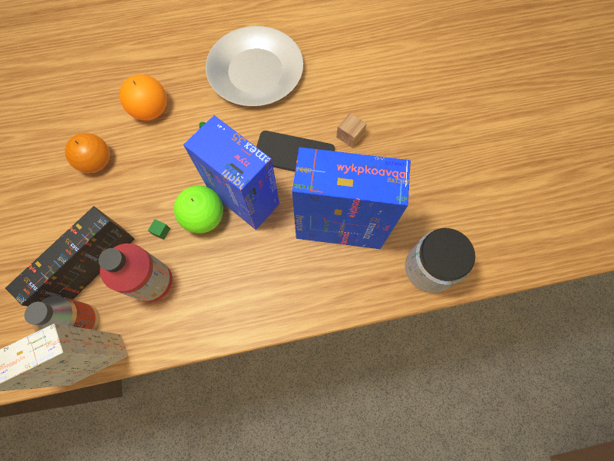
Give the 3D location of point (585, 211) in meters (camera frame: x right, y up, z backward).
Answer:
(0.489, 0.033, -0.711)

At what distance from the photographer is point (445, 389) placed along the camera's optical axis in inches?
53.59

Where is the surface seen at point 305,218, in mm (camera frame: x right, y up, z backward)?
(-3, 17, -593)

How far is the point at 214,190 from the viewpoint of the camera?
67.1 centimetres

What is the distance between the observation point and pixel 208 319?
653 mm

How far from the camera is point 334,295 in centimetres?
66.5

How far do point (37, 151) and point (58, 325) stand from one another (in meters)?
0.42

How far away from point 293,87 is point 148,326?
499mm

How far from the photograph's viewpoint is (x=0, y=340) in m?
0.64

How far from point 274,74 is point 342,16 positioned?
0.20m

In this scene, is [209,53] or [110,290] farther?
[209,53]

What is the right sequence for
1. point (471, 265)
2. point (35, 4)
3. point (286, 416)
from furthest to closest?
point (286, 416)
point (35, 4)
point (471, 265)

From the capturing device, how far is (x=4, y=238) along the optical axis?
69.6cm

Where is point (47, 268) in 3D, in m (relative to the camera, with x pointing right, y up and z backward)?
(-0.374, -0.055, -0.584)

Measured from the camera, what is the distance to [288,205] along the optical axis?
715 mm

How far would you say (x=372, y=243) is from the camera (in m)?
0.66

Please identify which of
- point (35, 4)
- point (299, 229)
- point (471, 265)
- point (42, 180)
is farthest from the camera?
point (35, 4)

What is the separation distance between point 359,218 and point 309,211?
0.07 metres

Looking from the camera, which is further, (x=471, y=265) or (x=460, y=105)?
(x=460, y=105)

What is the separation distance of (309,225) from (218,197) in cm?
16.3

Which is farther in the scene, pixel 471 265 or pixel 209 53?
pixel 209 53

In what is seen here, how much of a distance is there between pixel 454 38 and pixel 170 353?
2.647 feet

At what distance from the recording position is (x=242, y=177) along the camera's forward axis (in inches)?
21.51
